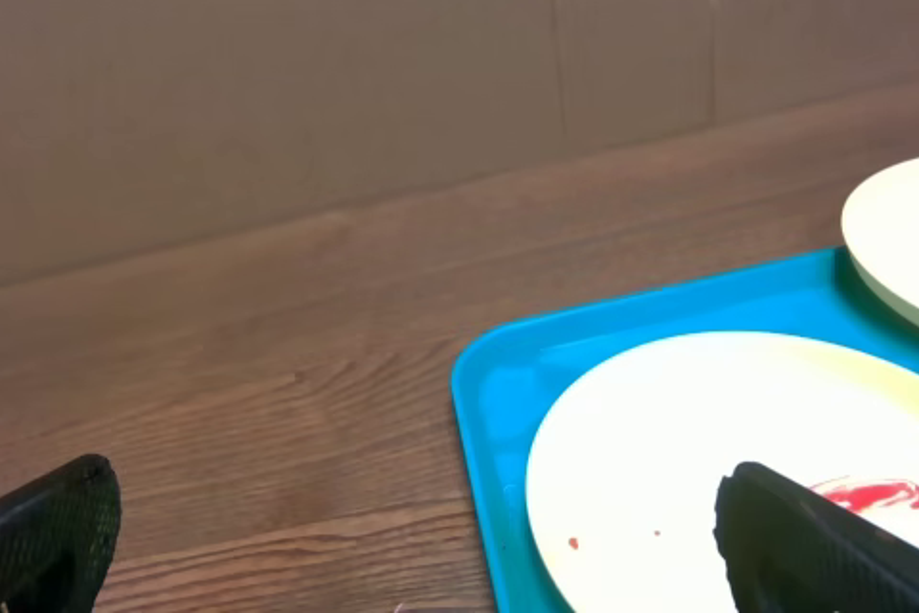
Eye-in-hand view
Query: Side of the tray at 498,403 with respect to the end effector: left or right?
Result: right
Query: Looking at this photo, what's the depth of the tray at 498,403? Give it in millimetres.
Result: 333 mm
